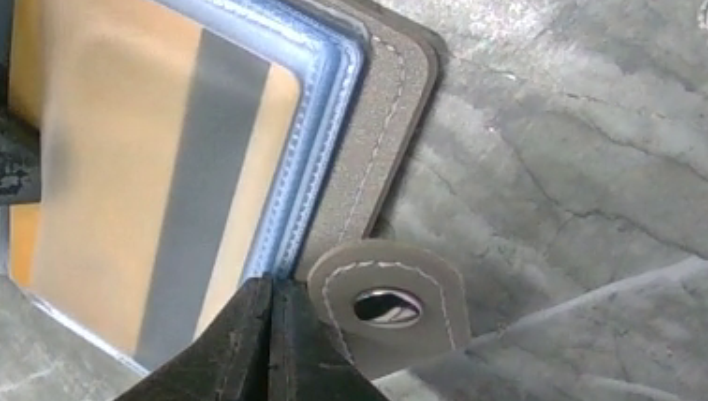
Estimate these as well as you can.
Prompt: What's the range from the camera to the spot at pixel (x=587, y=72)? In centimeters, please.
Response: 11.2

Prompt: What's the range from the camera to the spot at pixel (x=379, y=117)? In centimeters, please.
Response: 12.7

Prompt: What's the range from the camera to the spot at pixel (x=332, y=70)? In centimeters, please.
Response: 12.4

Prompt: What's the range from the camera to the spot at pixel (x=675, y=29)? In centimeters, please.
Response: 10.5

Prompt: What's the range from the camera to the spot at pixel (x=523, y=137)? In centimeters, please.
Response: 12.1

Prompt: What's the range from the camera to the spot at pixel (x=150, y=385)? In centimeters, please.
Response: 9.4

